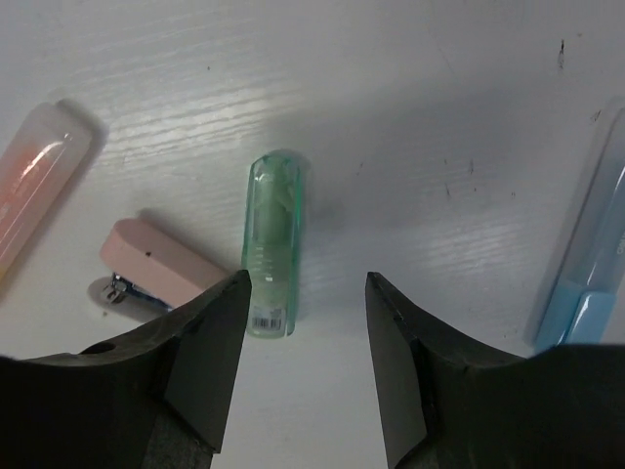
[request] how long is the thing, the green marker at pixel column 274, row 190
[cm] Format: JSON
[reply] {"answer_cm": 8.3}
[request] Guess how far the pink mini stapler at pixel column 159, row 273 is from the lens. [cm] Format: JSON
[reply] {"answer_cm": 15.4}
[request] Any idea how wide the green marker at pixel column 274, row 190 is, in cm? Format: JSON
[reply] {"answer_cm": 2.3}
[request] So how far away from us is the green marker at pixel column 274, row 190 in this picture, in cm? Format: JSON
[reply] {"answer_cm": 15.6}
